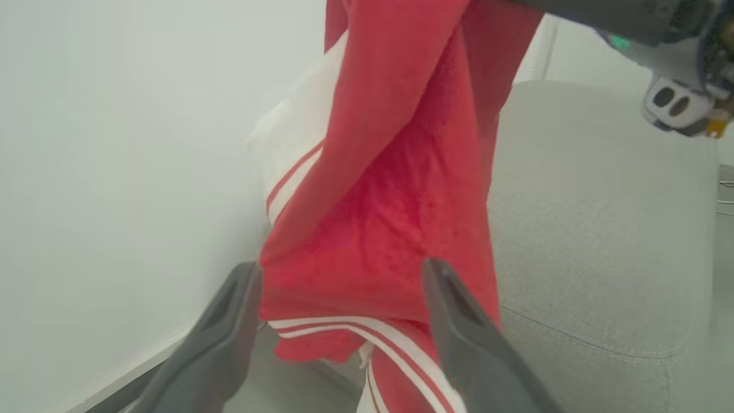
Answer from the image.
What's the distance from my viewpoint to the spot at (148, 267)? 61.5 centimeters
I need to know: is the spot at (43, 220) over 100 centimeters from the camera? no
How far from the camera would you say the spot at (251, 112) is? 67.5 centimeters
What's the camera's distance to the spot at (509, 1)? 17.3 centimeters
